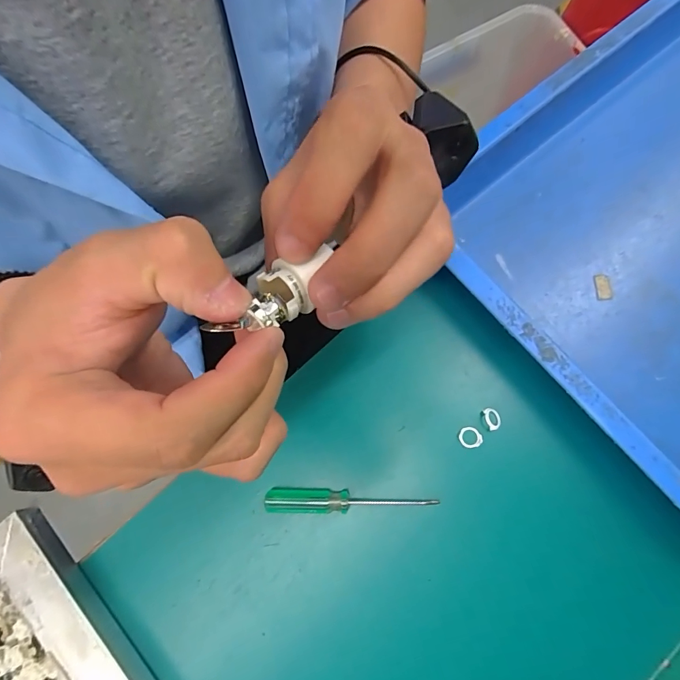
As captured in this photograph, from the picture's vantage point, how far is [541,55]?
84.1 centimetres

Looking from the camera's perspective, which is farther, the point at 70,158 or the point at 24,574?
the point at 24,574

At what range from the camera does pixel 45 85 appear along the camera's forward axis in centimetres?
19.5

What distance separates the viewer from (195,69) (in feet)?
0.713

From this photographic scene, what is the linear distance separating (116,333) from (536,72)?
1041 millimetres

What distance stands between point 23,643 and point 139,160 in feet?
1.007

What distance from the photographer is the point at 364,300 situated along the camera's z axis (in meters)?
0.137

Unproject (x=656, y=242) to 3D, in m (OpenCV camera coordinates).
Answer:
(0.248, -0.075, 0.295)

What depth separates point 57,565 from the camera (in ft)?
0.849

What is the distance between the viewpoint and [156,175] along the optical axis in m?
0.255

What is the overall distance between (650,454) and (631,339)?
0.296 feet

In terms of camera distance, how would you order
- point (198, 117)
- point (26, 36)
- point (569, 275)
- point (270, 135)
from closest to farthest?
point (26, 36), point (198, 117), point (270, 135), point (569, 275)

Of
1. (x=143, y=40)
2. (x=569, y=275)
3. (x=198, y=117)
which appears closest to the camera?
(x=143, y=40)

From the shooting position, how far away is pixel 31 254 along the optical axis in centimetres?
27.4

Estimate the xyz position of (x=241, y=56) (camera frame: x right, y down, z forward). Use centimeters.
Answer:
(-5.1, -14.9, 22.2)

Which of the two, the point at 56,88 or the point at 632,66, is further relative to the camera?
the point at 632,66

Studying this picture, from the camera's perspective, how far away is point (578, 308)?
0.941 ft

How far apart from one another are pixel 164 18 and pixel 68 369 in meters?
0.177

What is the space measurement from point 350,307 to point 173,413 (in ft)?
0.218

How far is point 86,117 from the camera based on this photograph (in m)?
0.210

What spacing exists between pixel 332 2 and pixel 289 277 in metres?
0.197

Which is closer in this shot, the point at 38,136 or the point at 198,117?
the point at 38,136

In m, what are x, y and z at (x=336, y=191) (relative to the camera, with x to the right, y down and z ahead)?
(0.000, -0.044, 0.123)
